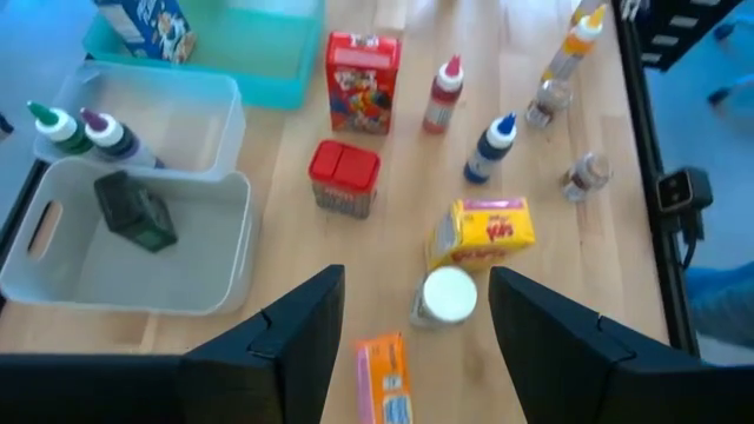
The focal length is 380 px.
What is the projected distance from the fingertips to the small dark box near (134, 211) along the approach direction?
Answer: 23.5 cm.
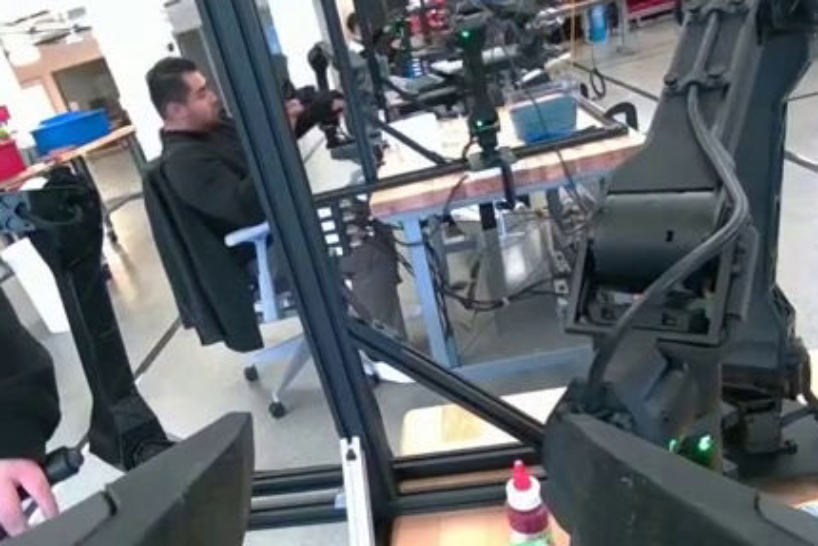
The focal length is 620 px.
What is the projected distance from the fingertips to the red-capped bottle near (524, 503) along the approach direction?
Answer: 32.7 cm.
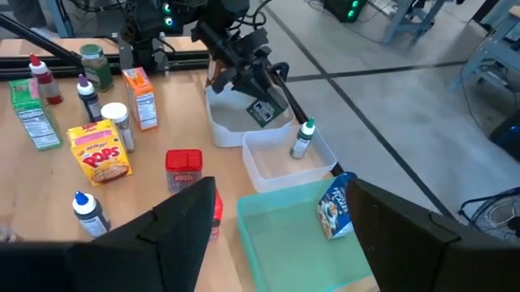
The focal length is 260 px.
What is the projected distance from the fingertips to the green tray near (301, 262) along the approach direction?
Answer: 28.1 cm.
